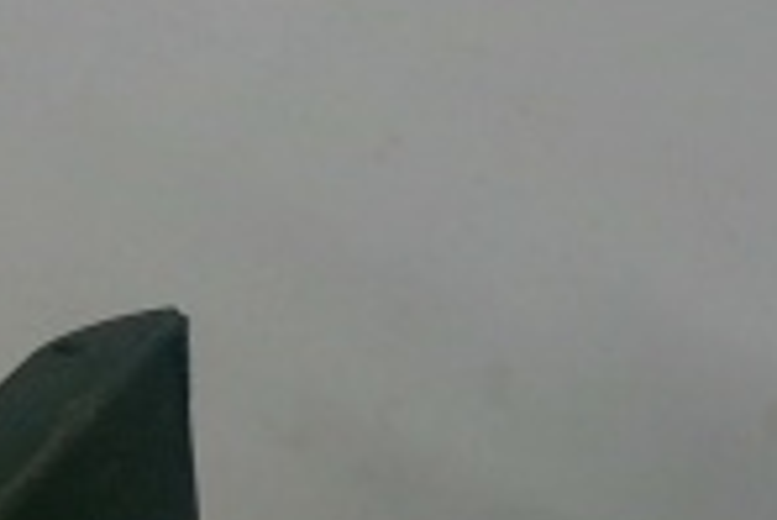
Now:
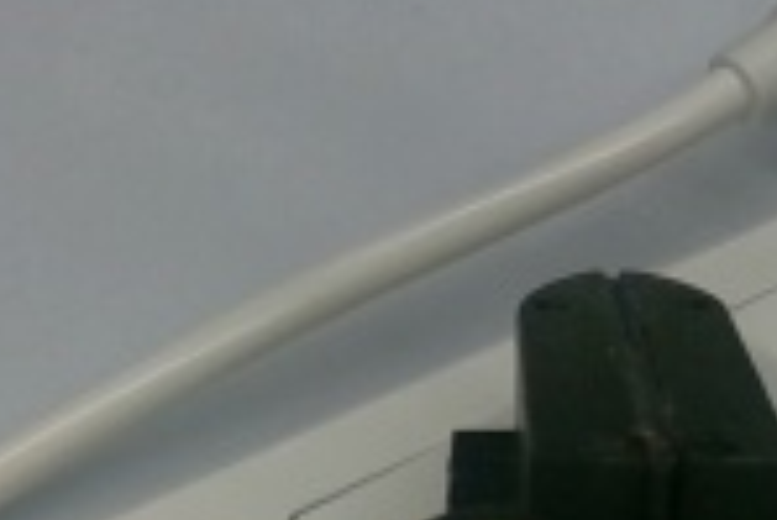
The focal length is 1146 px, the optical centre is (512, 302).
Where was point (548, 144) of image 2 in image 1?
out of view
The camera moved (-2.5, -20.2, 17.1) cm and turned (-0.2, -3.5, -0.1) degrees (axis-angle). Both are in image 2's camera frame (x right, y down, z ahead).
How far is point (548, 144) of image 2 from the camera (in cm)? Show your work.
Match in image 1: out of view, so can't triangulate
Depth by eye ≈ 17.0 cm
